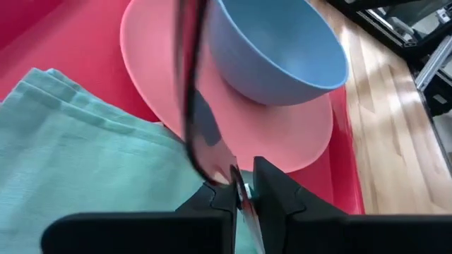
[request] Need the left-right offset of the teal napkin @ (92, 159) wrt the fingertips.
[reply] 9.6 cm left
[request] Going 2 cm along the direction the fingers point: short of the teal napkin still? Answer yes or no.
[reply] yes
